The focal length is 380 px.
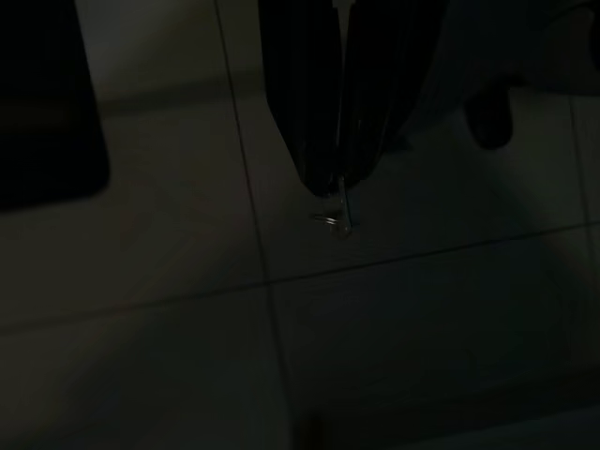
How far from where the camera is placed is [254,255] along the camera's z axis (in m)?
0.630

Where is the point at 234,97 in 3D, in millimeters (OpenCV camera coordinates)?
(-106, -200, 614)

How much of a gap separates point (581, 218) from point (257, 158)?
0.566 meters

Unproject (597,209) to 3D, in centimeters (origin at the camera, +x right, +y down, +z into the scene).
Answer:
(50.6, -1.9, 64.4)

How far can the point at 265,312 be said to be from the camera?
0.639 meters

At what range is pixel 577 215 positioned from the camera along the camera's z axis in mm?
653

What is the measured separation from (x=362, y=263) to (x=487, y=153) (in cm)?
27.2

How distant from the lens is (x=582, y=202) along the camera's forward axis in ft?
2.124

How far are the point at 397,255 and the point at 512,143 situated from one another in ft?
0.854

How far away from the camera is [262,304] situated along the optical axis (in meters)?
0.639

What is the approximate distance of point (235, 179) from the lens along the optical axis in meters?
0.624

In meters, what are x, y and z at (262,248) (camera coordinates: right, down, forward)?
(-0.063, 0.047, 0.628)

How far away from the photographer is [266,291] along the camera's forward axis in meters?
0.636

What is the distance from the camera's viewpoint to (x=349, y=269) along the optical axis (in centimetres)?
62.7

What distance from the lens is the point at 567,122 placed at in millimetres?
612

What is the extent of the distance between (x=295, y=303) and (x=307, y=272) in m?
0.056
